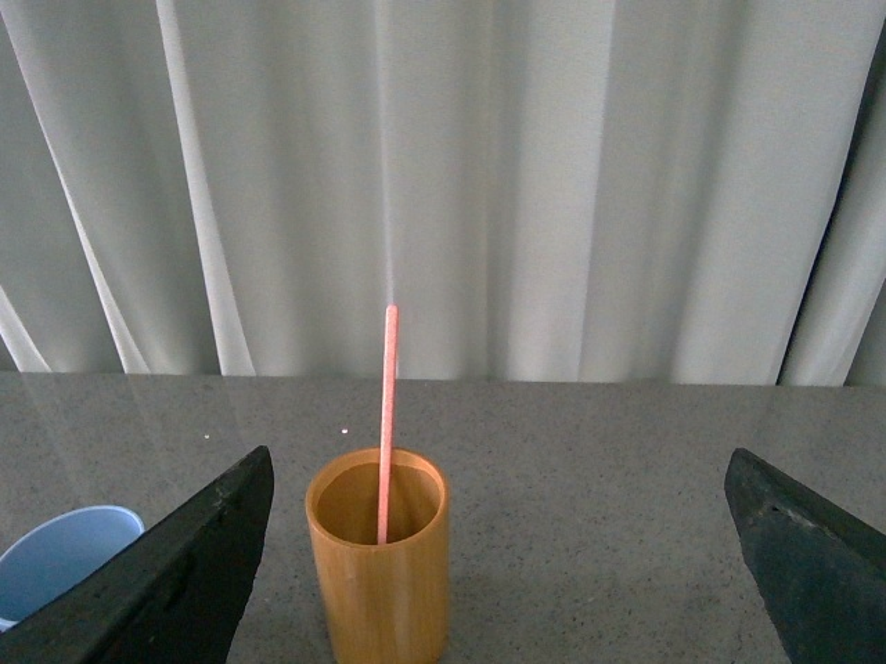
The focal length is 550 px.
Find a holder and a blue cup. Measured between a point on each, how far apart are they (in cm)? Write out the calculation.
Holder: at (380, 566), depth ≈ 28.6 cm
Blue cup: at (62, 560), depth ≈ 33.5 cm
Gap across the image ≈ 20.2 cm
Depth gap = 33.5 - 28.6 = 4.9 cm
Total distance = √(gap across the image² + depth gap²) = √(20.2² + 4.9²) = 20.8 cm
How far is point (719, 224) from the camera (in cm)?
54.5
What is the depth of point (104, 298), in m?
0.600
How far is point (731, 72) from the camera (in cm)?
48.1
